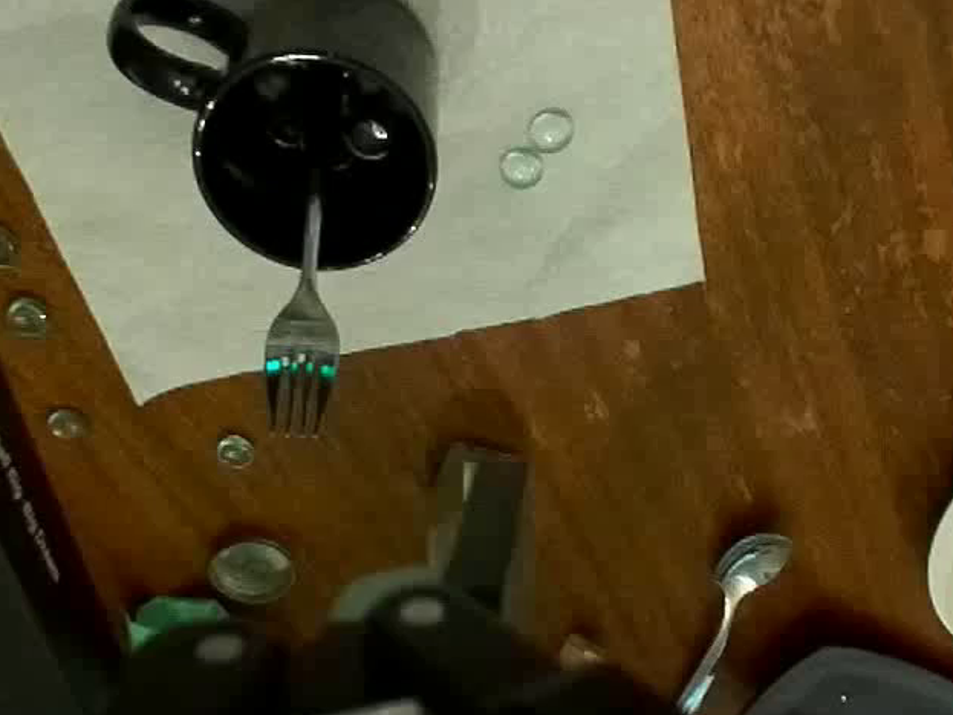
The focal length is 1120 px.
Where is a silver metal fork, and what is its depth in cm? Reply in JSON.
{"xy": [303, 339], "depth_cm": 39.1}
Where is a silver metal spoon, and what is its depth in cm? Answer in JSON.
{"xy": [751, 567], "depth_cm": 63.4}
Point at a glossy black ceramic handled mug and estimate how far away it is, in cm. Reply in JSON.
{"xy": [326, 98], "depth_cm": 42.8}
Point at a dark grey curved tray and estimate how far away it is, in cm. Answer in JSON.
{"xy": [900, 714], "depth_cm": 71.6}
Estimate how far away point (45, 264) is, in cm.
49.4
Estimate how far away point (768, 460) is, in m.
0.61
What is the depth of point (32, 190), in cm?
47.3
